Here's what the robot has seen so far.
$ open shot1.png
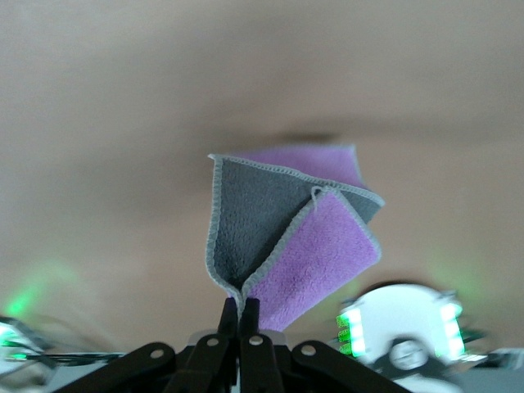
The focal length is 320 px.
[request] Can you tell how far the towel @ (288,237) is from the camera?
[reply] 177 mm
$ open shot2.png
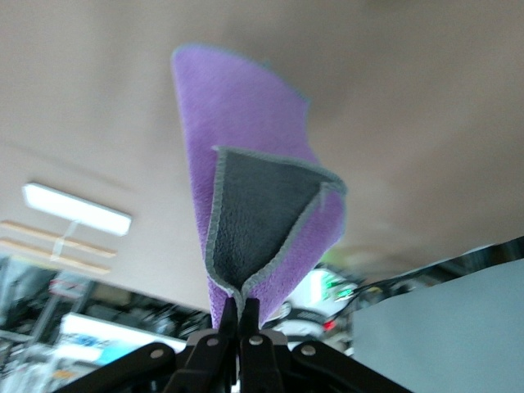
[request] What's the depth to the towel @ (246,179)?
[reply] 198 mm
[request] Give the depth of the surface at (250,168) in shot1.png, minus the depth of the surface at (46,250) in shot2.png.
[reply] -859 mm
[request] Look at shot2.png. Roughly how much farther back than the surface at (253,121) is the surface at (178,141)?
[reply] 254 mm
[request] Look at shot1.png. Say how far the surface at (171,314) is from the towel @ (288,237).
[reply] 619 mm
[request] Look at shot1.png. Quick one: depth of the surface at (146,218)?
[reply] 512 mm
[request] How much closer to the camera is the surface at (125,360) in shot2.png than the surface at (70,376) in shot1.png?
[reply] 945 mm
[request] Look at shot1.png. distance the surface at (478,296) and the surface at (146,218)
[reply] 563 mm
